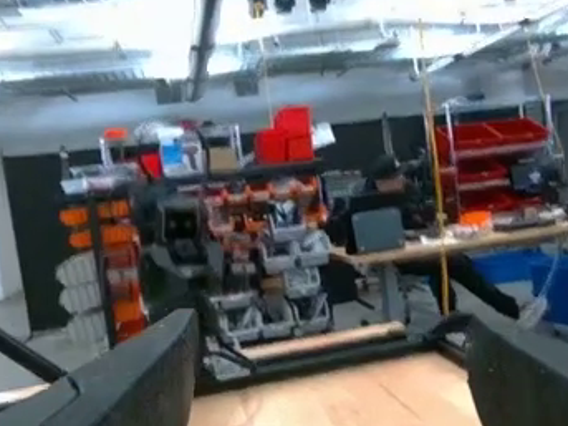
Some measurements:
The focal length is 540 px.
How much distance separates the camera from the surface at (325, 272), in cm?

245.0 cm.

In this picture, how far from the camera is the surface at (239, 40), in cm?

470.5 cm.

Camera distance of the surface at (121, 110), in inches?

194.1 in.

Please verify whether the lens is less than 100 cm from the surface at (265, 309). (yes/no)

No.

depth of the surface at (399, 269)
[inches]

111.9 in.

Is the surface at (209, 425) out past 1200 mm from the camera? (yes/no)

No.

